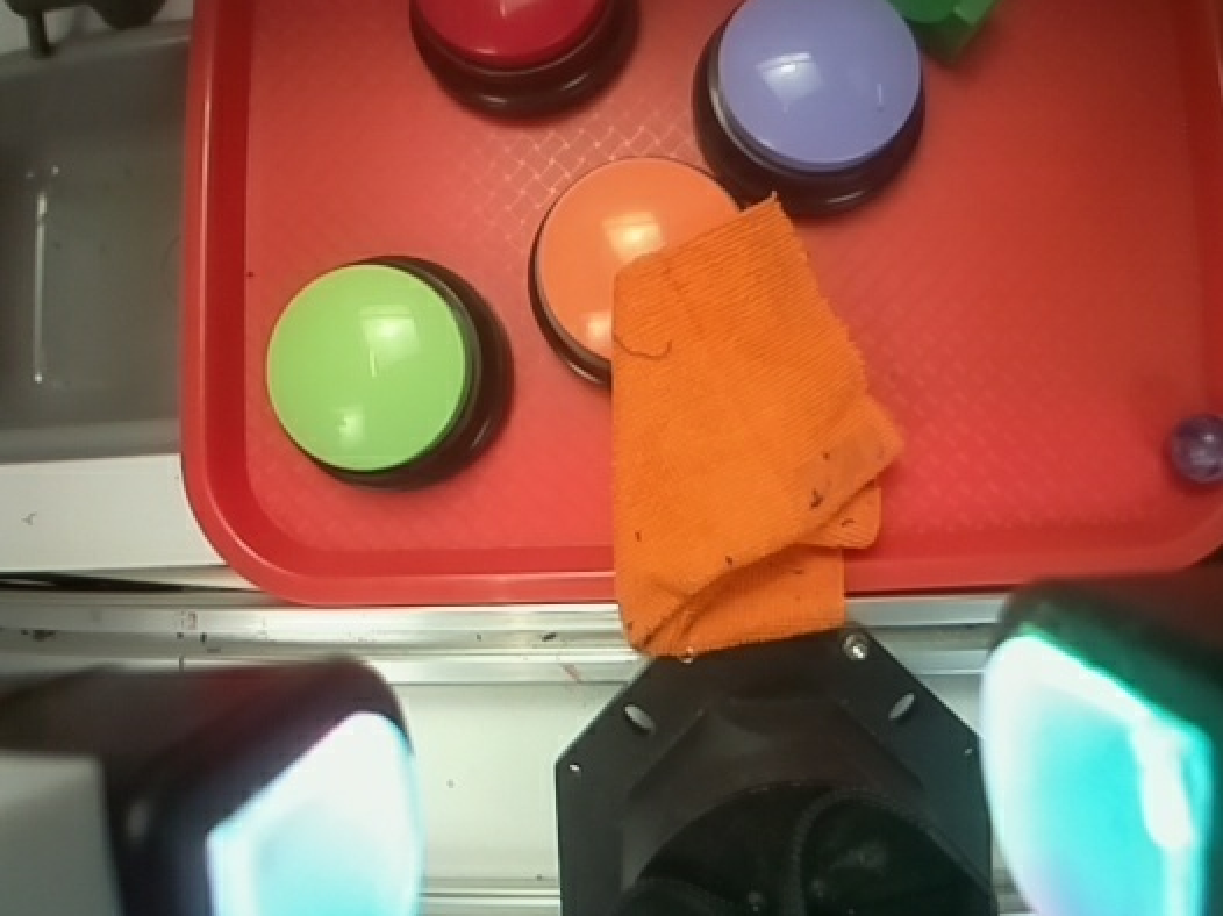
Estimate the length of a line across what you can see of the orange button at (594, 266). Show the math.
Physical size ≈ 7.1 cm
Opposite edges: (547, 325), (680, 163)
Size in the image = √((680 − 547)² + (325 − 163)²) = 210 px
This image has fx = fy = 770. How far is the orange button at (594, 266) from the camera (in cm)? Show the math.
Depth = focal length × physical size ÷ size in the image = 770 × 7.1 ÷ 210 = 26.0 cm
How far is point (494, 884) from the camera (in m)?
0.28
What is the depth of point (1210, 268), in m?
0.29
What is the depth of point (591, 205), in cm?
25.7
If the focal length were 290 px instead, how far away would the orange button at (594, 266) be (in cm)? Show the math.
Depth = focal length × physical size ÷ size in the image = 290 × 7.1 ÷ 210 = 9.8 cm
